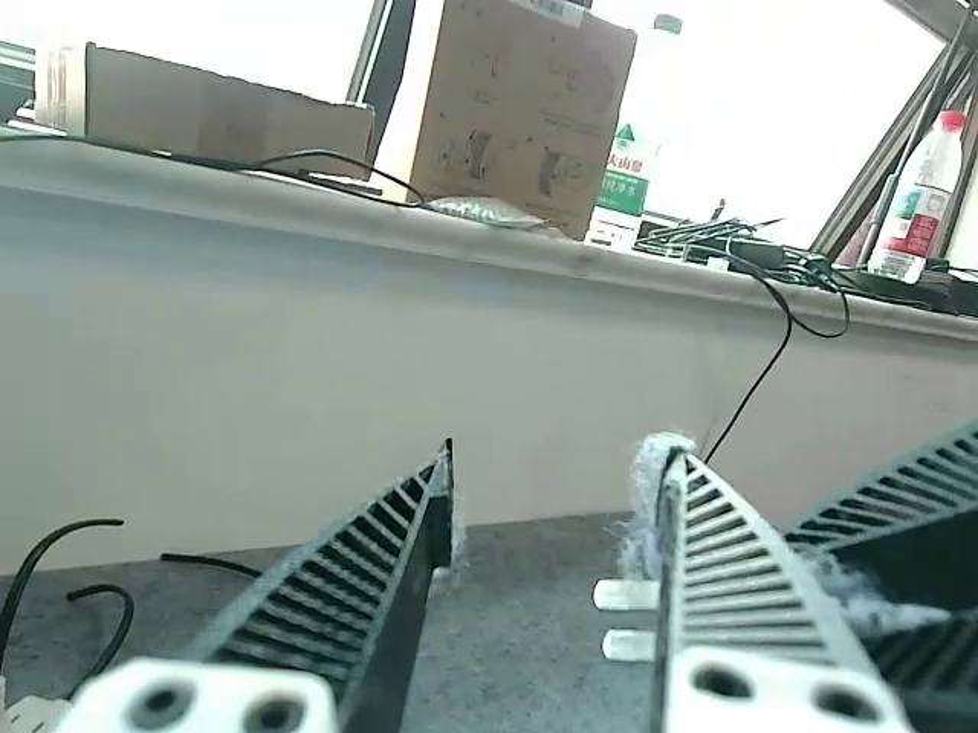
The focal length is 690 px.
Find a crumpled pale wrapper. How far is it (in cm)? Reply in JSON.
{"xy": [482, 211], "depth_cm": 51.5}
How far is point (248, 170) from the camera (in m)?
0.428
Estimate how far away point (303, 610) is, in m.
0.091
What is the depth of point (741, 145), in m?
1.029
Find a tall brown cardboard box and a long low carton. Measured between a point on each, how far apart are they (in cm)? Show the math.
Tall brown cardboard box: at (512, 100), depth ≈ 50.0 cm
Long low carton: at (199, 110), depth ≈ 40.2 cm
Difference across the image ≈ 19.0 cm
Depth difference = 50.0 − 40.2 = 9.8 cm
Distance = √(difference across the image² + depth difference²) = √(19.0² + 9.8²) = 21.4 cm
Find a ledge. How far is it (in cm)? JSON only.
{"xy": [148, 165], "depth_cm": 40.2}
